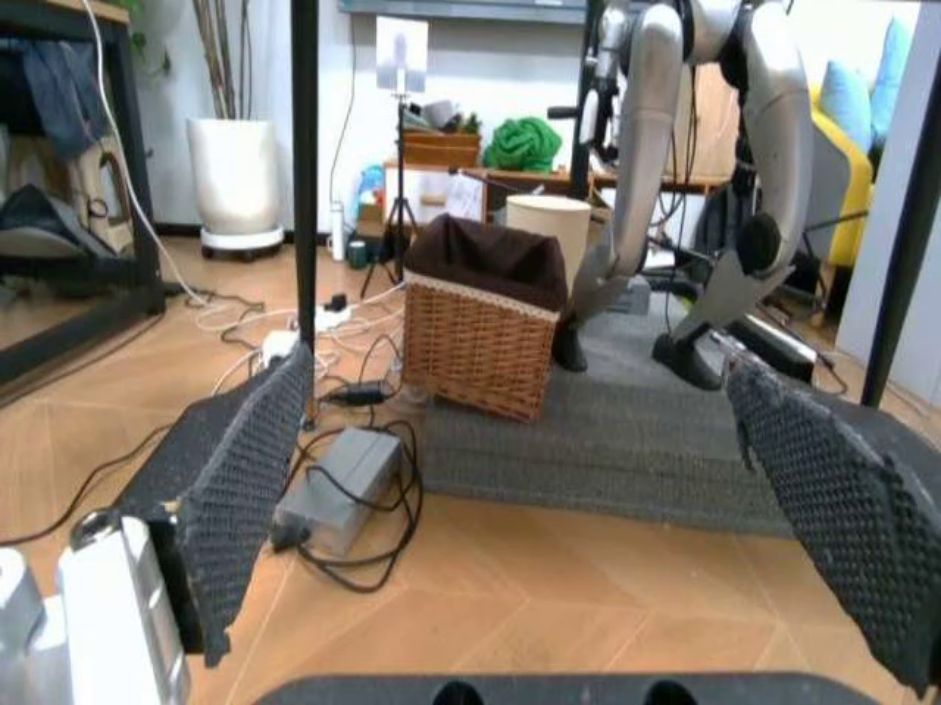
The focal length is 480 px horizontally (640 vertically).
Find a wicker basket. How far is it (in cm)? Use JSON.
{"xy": [478, 345], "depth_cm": 94.0}
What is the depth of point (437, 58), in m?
2.39
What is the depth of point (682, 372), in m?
1.19
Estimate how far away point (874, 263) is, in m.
1.66
